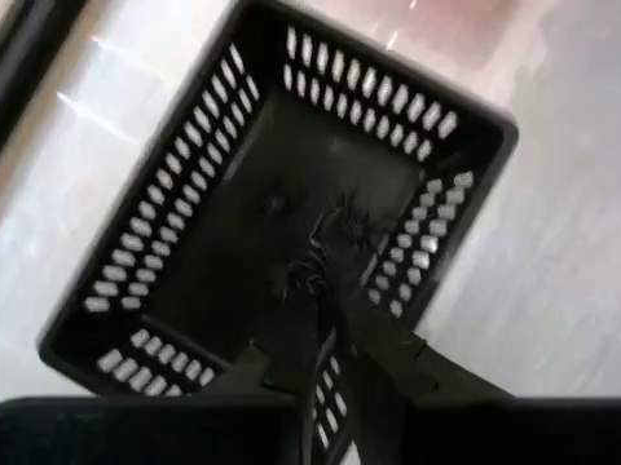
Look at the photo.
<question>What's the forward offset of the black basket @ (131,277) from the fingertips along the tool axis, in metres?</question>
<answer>The black basket @ (131,277) is 0.06 metres ahead.</answer>
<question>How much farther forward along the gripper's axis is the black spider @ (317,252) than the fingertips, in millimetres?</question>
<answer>Something like 84 millimetres.</answer>
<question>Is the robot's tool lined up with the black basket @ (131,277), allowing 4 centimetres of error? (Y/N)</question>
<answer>N</answer>
